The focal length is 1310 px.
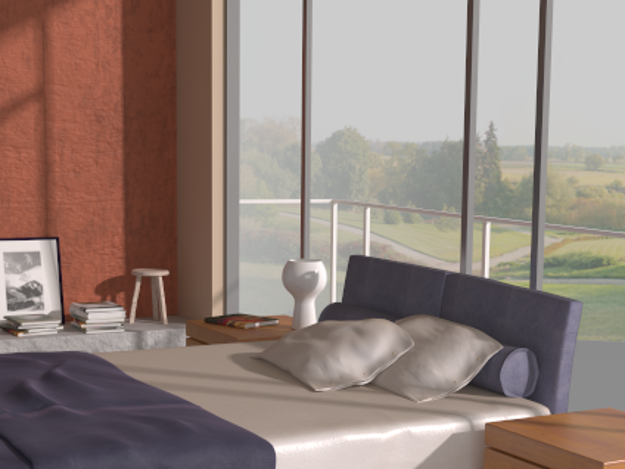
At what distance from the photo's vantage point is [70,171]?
861cm

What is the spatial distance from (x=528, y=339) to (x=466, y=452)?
65cm

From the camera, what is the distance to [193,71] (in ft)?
28.3

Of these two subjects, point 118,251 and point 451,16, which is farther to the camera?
point 451,16

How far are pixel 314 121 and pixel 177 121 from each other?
16.7 metres

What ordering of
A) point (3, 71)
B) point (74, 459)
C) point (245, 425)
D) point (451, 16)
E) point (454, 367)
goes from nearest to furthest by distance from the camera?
point (74, 459) < point (245, 425) < point (454, 367) < point (3, 71) < point (451, 16)

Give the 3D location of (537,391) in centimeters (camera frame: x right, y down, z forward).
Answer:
(85, 59, 488)

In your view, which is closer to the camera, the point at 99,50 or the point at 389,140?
the point at 99,50

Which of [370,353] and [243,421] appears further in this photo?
[370,353]

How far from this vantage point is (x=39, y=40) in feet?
27.8

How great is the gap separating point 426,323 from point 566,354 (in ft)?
2.17

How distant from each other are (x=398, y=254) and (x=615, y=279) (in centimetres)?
420

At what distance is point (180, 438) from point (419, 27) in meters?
21.5

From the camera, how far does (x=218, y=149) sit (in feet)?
27.7

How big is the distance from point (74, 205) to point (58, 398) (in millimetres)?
4156

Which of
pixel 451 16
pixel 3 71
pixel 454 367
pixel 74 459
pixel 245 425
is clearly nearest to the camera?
pixel 74 459

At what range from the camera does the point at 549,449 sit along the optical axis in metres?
4.10

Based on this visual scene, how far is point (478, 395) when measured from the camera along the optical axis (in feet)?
15.8

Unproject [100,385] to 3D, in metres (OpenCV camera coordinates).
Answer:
(-0.77, 0.55, 4.86)

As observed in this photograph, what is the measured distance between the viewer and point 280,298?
85.0 ft

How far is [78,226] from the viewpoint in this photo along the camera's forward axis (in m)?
8.66

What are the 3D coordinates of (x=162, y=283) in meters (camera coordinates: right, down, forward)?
(-1.00, 0.34, 8.95)

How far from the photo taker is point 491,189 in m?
24.9
